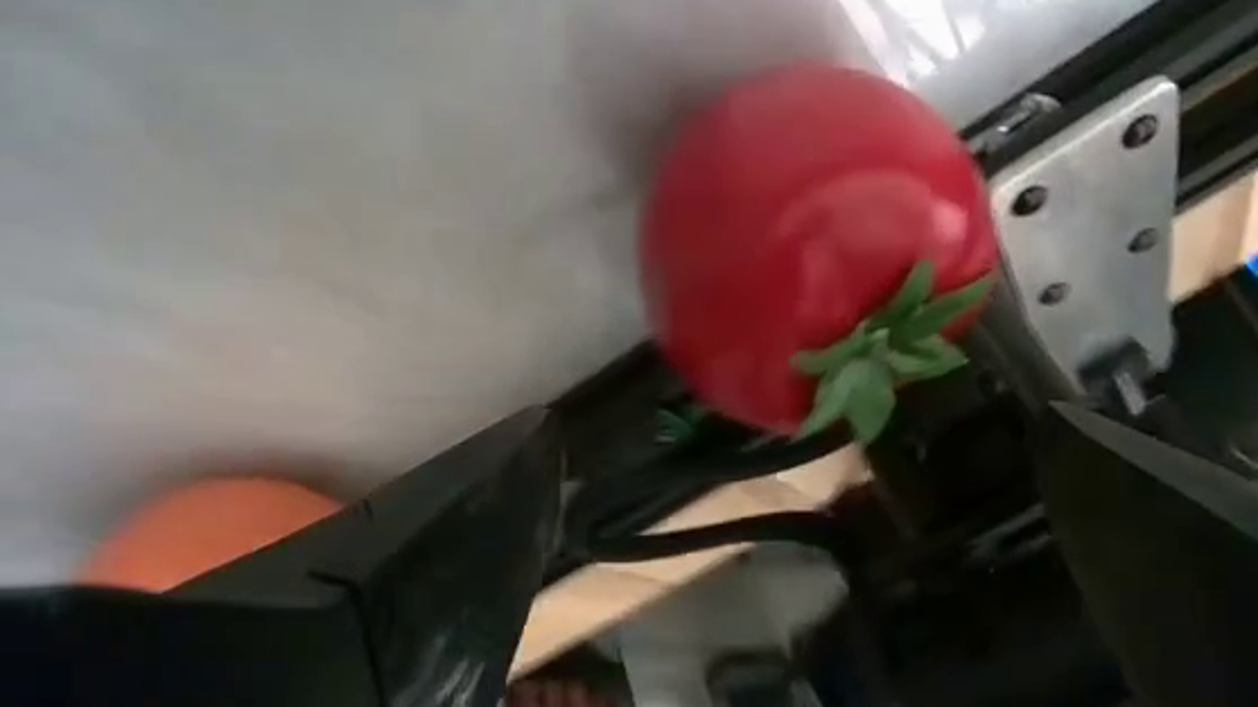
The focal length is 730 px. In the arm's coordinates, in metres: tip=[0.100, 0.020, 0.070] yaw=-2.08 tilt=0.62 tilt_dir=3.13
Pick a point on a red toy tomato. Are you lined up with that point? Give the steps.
Red toy tomato: pixel (805, 242)
Spot straight below the gripper: (725, 277)
Gap right in the picture ≈ 0.012 m
Gap up in the picture ≈ 0.009 m
Picture right, in the arm's axes = (cos(yaw), sin(yaw)) = (cos(-2.08), sin(-2.08)) = (-0.487, -0.873)
Picture up, in the arm's axes = (-sin(yaw), cos(yaw)) = (0.873, -0.487)
Move = gap right × picture right + gap up × picture up = 0.012 × (-0.487, -0.873) + 0.009 × (0.873, -0.487) = (0.002, -0.015) m
Goal = tip + move = (0.100, 0.020) + (0.002, -0.015) = (0.102, 0.005) m
Length of the move = √(0.002² + (-0.015)²) = 0.015 m
Lined up (within 0.02 m)? 0.015 < 0.02, so yes
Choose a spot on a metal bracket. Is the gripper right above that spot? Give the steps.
Metal bracket: pixel (1085, 208)
Spot straight below the gripper: (725, 277)
Gap right in the picture ≈ 0.117 m
Gap up in the picture ≈ -0.046 m, ignoring height (the point only appears above the landing spot because of the viewpoint)
Picture right, in the arm's axes = (cos(yaw), sin(yaw)) = (cos(-2.08), sin(-2.08)) = (-0.487, -0.873)
Picture up, in the arm's axes = (-sin(yaw), cos(yaw)) = (0.873, -0.487)
Move = gap right × picture right + gap up × picture up = 0.117 × (-0.487, -0.873) + (-0.046) × (0.873, -0.487) = (-0.097, -0.080) m
Goal = tip + move = (0.100, 0.020) + (-0.097, -0.080) = (0.003, -0.060) m
Length of the move = √((-0.097)² + (-0.080)²) = 0.126 m
Lined up (within 0.02 m)? 0.126 ≥ 0.02, so no
